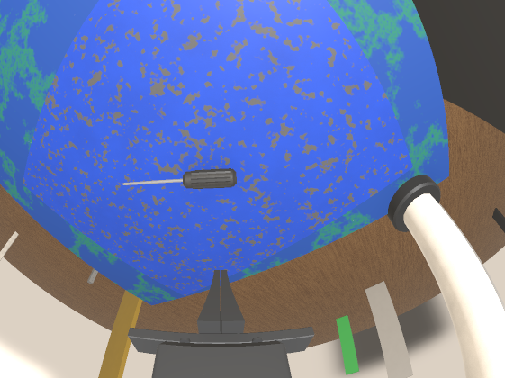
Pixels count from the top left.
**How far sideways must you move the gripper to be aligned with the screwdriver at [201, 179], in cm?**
1.9 centimetres to the left

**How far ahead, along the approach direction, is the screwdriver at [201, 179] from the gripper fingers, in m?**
0.106 metres

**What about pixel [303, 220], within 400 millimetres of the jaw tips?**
yep

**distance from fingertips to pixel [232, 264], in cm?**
20.2 centimetres

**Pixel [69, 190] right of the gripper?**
nope

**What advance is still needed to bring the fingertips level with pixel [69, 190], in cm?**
14.6 centimetres

